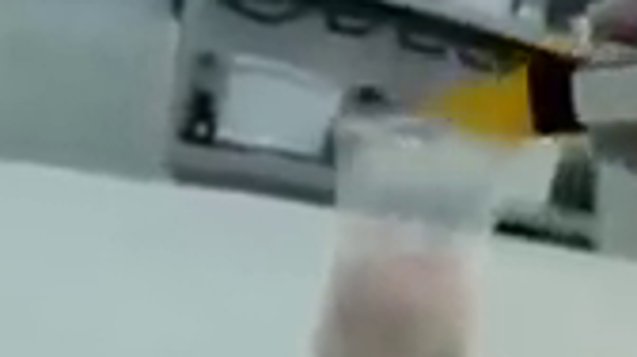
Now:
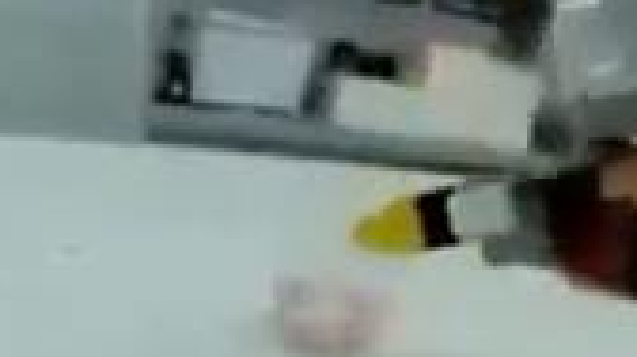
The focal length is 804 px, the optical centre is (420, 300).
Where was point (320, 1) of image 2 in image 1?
[347, 48]
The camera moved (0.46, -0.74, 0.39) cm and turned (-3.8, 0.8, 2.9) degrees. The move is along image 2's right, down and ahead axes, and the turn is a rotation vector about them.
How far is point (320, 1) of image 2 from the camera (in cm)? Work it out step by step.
Match in image 1: (347, 48)
Lens distortion: too large to triangulate
Estimated depth ≈ 276.5 cm
